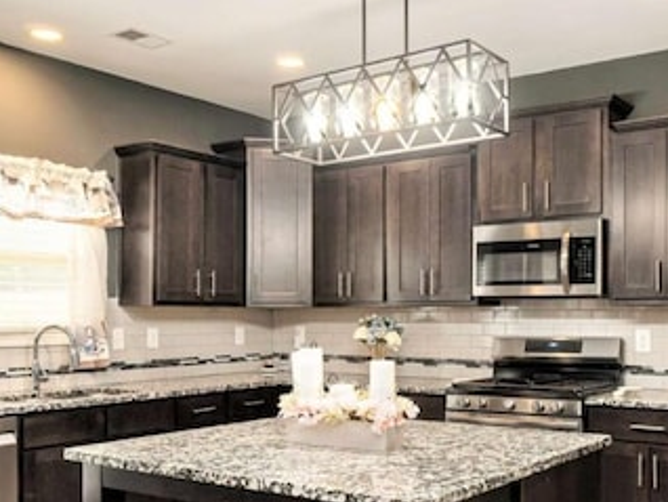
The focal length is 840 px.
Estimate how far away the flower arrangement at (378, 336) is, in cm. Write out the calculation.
Edges: (352, 336), (403, 336)
Physical span ≈ 16.6 cm
Apparent span = 403 − 352 = 51 px
Distance = focal length × physical span ÷ apparent span = 840 × 16.6 ÷ 51 = 273.4 cm
